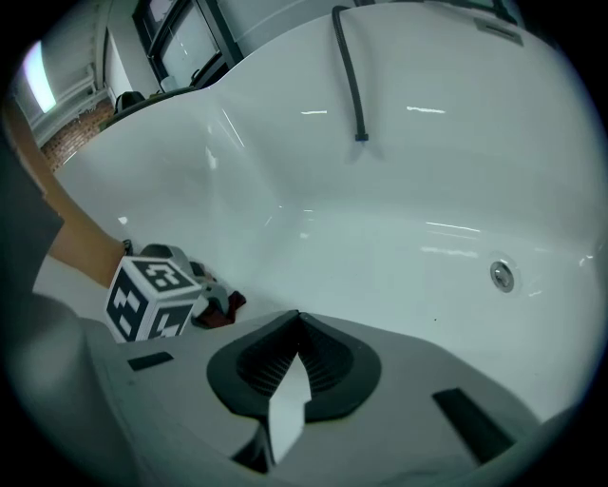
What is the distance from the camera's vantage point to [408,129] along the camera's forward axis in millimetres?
173

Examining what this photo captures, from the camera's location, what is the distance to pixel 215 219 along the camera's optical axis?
28.6 centimetres

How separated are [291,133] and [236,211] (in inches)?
8.48

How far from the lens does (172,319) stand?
10.8 centimetres

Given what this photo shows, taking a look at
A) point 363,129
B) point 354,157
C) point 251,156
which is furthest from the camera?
point 251,156

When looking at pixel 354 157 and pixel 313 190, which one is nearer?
pixel 354 157

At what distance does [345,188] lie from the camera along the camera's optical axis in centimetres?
29.6

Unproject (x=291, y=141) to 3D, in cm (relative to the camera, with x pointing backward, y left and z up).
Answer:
(-27.9, 1.7, 23.1)

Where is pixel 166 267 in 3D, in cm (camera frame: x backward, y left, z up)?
(-13.0, 15.1, -2.6)

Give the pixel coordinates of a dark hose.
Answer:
(350, 71)

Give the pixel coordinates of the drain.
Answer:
[502, 275]

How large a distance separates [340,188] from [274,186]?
0.168 metres

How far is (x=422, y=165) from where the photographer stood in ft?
0.651

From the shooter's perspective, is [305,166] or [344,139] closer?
[344,139]

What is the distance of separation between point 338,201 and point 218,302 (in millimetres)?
318

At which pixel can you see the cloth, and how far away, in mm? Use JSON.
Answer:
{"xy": [219, 318], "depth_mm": 214}

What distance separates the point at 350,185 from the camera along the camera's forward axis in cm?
28.6

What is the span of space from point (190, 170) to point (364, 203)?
1.258 feet

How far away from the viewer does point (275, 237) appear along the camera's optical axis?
345 millimetres

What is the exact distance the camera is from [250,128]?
0.933 feet
